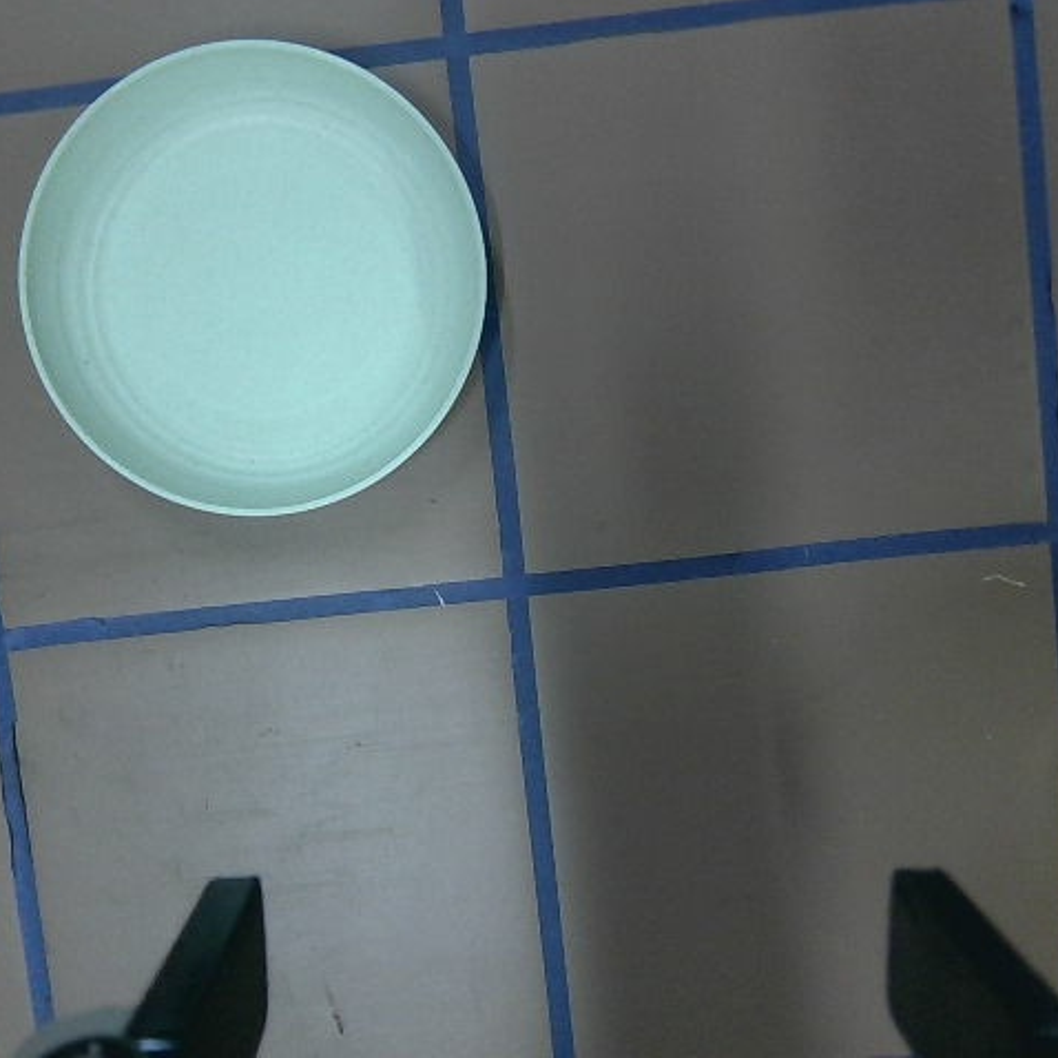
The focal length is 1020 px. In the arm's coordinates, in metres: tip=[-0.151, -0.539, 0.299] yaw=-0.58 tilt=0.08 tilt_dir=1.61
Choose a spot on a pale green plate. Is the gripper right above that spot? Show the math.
Pale green plate: pixel (251, 266)
Spot straight below the gripper: (548, 628)
Gap right in the picture ≈ -0.131 m
Gap up in the picture ≈ 0.163 m
Picture right, in the arm's axes = (cos(yaw), sin(yaw)) = (cos(-0.58), sin(-0.58)) = (0.836, -0.548)
Picture up, in the arm's axes = (-sin(yaw), cos(yaw)) = (0.548, 0.836)
Move = gap right × picture right + gap up × picture up = -0.131 × (0.836, -0.548) + 0.163 × (0.548, 0.836) = (-0.020, 0.208) m
Goal = tip + move = (-0.151, -0.539) + (-0.020, 0.208) = (-0.171, -0.331) m
Distance to move = √((-0.020)² + 0.208²) = 0.209 m
Lined up (within 0.02 m)? 0.209 ≥ 0.02, so no
